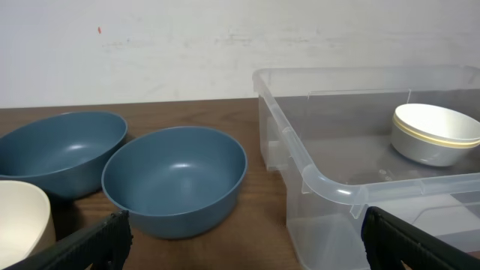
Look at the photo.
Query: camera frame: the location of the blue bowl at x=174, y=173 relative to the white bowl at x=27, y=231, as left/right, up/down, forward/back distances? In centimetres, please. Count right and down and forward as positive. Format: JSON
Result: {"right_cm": 13.4, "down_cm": -4.8, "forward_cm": 10.1}
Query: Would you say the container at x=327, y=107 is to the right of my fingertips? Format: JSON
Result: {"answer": true}
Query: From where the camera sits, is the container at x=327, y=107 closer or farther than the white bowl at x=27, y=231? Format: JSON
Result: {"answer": "farther"}
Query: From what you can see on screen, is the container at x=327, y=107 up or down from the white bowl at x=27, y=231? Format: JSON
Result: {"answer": "up"}
